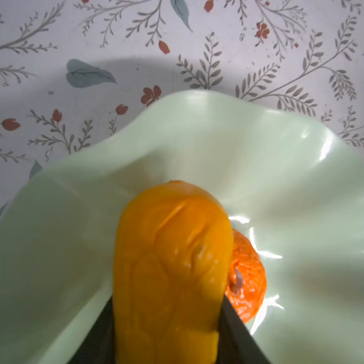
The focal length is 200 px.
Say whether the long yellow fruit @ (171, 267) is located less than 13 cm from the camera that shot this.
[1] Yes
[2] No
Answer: [1]
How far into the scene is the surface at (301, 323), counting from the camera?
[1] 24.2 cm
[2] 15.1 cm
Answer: [2]
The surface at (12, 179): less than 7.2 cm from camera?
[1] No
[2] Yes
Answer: [1]
